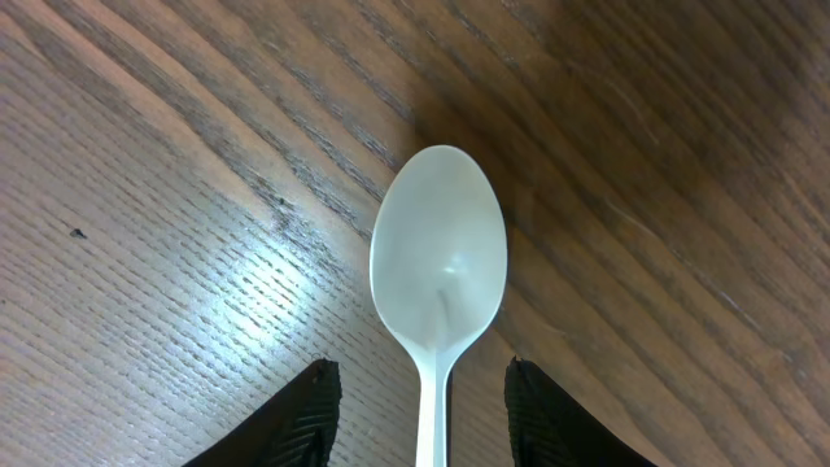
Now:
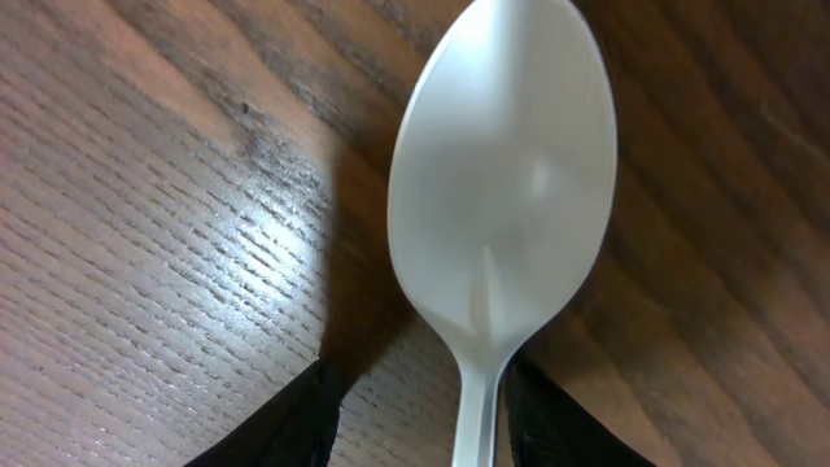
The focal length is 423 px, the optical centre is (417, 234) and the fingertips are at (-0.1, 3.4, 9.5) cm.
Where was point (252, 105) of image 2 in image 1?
[286, 199]
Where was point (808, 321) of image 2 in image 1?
[660, 340]
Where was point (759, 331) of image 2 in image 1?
[627, 347]
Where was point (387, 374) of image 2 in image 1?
[370, 378]
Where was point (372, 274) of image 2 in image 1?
[363, 308]
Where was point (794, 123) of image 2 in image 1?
[627, 210]
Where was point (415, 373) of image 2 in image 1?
[390, 377]
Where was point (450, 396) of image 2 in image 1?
[415, 394]
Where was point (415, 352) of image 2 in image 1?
[390, 361]
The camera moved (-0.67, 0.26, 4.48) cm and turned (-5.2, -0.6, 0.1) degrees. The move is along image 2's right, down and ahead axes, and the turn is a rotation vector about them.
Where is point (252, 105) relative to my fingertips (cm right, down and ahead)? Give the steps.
Same point in image 1: (286, 199)
Lens distortion: small
Without the rotation = (286, 199) rotated by (5.2, 0.6, -0.1) degrees = (289, 160)
Disparity in y = 160 − 105 = 55 px
Pixels from centre = 160 − 234 = -74 px
Depth = (focal length × move down − pixels from centre × move ahead) / disparity = (423 × 0.26 − (-74) × 4.48) / 55 = (109.98 − (-331.52)) / 55 = 441.5 / 55 = 8.0 cm
Right of the camera = (x − centre x) × depth / focal length = (252 − 417) × 8.0 / 423 = -3.1 cm
Down from the camera = (y − centre y) × depth / focal length = (105 − 234) × 8.0 / 423 = -2.4 cm
Offset = (right, down, depth) − fingertips = (-3.1, -2.4, 8.0) − (-0.1, 3.4, 9.5) = (-3.0, -5.8, -1.5) cm
Is that point where the fingertips would close? no
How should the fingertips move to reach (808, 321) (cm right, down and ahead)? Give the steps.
Same point in image 1: (660, 340)
Lens distortion: small
Without the rotation = (660, 340) rotated by (5.2, 0.6, -0.1) degrees = (662, 300)
Disparity in x = 662 − 808 = -146 px
Pixels from centre = 662 − 417 = 245 px
Depth = (focal length × move right − pixels from centre × move ahead) / disparity = (423 × (-0.67) − 245 × 4.48) / (-146) = (-283.41 − 1097.6) / (-146) = -1381.01 / (-146) = 9.5 cm
Right of the camera ≈ 8.9 cm
Down from the camera ≈ 2.0 cm
Offset = (right, down, depth) − fingertips = (8.9, 2.0, 9.5) − (-0.1, 3.4, 9.5) = (9.0, -1.4, 0.0) cm
Is that point where the fingertips would close? no
